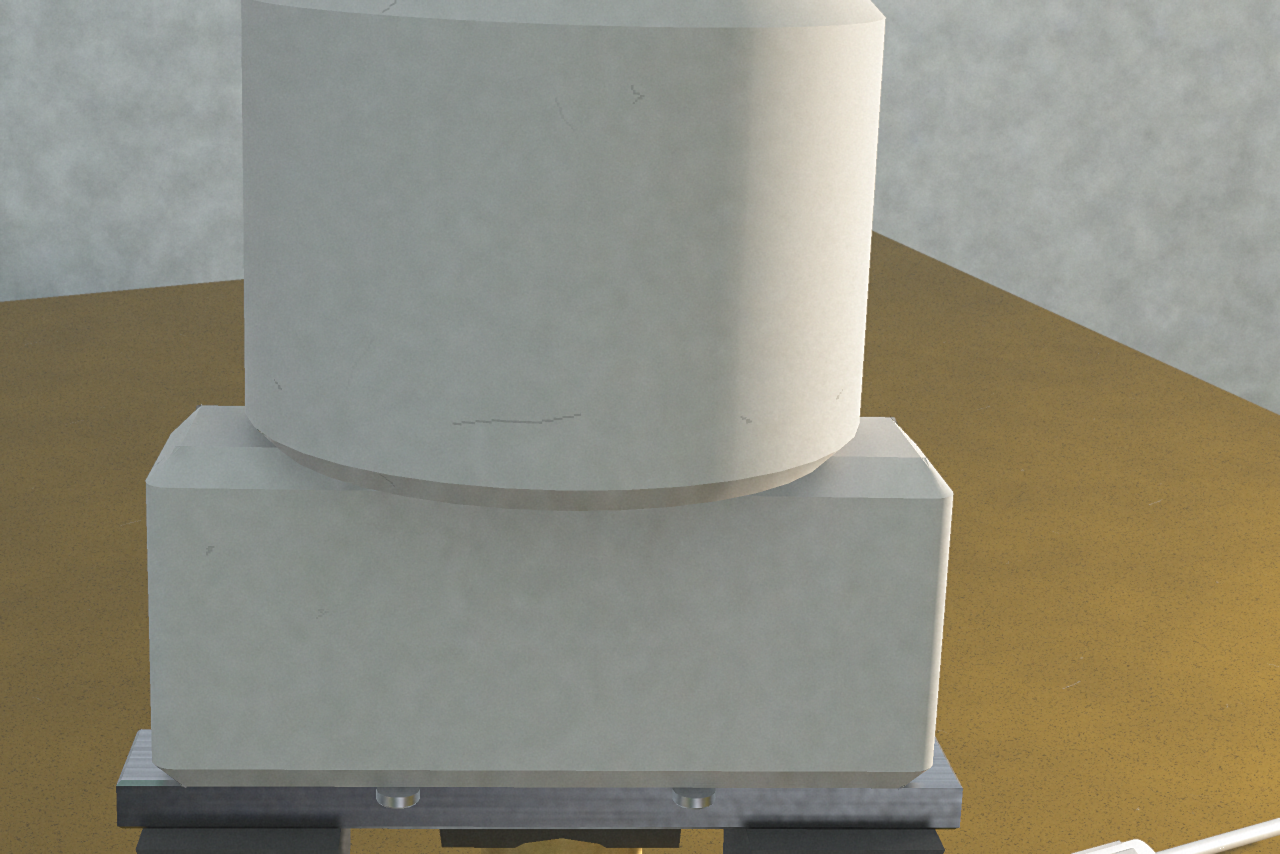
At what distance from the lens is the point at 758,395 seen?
21.4cm

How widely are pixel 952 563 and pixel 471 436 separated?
0.910 metres

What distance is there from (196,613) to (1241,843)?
658 mm

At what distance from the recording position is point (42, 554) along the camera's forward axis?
109.3cm

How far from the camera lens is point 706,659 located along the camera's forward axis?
0.238m

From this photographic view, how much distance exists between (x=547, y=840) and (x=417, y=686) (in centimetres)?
39.0

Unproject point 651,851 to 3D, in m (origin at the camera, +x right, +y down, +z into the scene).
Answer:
(0.004, 0.164, 0.820)

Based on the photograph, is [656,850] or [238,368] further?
[238,368]

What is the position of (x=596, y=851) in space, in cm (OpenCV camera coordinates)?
(-1.3, 12.4, 61.9)

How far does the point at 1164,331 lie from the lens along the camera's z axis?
372.9 cm

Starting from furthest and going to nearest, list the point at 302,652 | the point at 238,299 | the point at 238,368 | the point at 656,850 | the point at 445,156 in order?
the point at 238,299
the point at 238,368
the point at 656,850
the point at 302,652
the point at 445,156

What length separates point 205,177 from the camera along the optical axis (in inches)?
145.26

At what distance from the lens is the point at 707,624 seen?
0.777 feet

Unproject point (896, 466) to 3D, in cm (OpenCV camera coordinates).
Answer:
(2.9, 0.4, 23.7)

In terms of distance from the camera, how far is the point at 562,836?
2.013ft

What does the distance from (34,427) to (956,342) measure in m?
0.620

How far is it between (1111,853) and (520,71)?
64.2 cm

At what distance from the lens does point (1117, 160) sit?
143.02 inches

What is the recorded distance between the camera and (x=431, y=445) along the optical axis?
0.210 metres

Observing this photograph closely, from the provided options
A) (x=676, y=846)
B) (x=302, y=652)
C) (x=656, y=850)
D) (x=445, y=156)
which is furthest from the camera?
(x=656, y=850)

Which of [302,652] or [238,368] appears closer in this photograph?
[302,652]

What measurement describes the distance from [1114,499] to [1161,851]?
0.414 m
